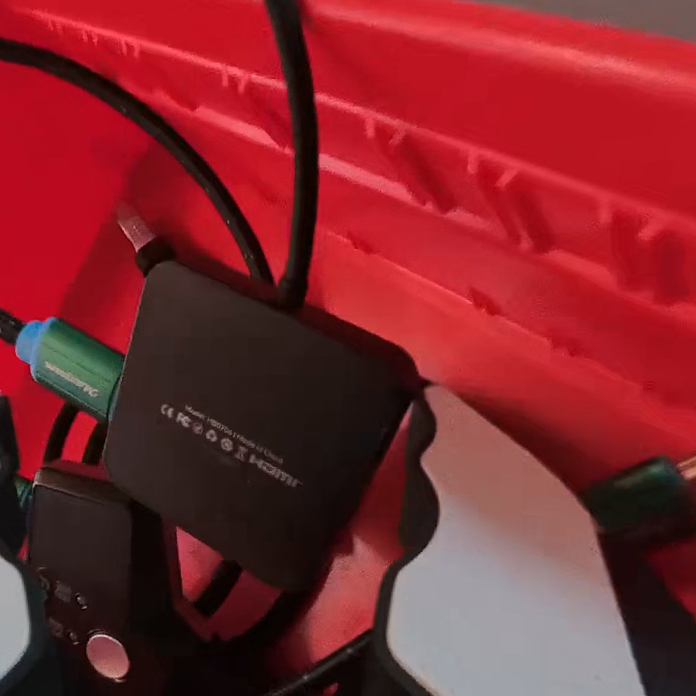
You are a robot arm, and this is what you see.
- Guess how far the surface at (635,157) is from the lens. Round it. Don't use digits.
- Four inches.
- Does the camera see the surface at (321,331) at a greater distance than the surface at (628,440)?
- No.
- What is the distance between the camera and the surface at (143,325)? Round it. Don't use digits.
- Five inches.
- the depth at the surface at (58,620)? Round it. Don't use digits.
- Six inches.
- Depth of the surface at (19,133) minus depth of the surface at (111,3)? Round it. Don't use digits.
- Three inches.
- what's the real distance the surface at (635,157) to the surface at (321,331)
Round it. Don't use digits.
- Two inches.
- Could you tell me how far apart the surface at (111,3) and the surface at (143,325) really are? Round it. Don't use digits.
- Three inches.
